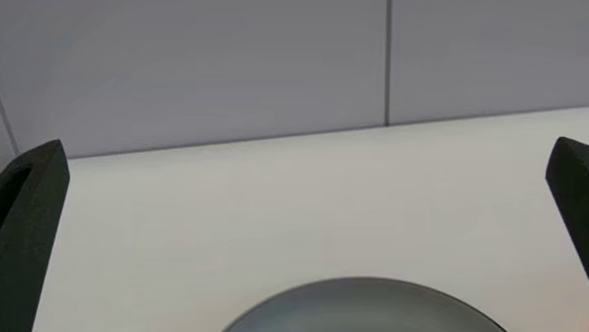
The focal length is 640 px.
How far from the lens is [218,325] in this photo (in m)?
0.475

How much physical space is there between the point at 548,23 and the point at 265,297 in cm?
40.0

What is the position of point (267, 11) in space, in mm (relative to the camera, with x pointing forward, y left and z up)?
(617, 26, 148)

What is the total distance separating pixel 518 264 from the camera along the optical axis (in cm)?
51.2

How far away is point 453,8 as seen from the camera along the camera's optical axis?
632 mm

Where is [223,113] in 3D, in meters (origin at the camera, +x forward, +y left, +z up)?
(0.676, 0.076, 0.055)

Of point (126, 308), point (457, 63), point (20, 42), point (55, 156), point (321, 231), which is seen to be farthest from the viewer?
point (457, 63)

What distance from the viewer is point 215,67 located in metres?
0.645

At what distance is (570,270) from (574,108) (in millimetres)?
269

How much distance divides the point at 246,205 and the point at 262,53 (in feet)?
0.511

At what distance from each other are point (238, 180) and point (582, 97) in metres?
0.385

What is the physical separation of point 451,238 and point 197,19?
1.020 feet

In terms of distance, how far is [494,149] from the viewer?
65.5 centimetres

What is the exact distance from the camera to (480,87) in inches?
27.03

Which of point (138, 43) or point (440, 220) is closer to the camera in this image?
point (440, 220)

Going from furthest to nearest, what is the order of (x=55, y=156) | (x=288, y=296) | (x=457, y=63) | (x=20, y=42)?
(x=457, y=63), (x=20, y=42), (x=288, y=296), (x=55, y=156)

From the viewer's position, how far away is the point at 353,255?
0.533m

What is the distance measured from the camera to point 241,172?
0.646 m

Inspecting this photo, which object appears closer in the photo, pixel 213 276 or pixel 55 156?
pixel 55 156

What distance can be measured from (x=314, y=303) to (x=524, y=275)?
16.9 cm

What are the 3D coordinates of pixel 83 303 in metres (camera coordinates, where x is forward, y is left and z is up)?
(0.504, 0.170, -0.111)

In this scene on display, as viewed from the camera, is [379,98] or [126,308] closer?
[126,308]

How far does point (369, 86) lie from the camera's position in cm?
67.4
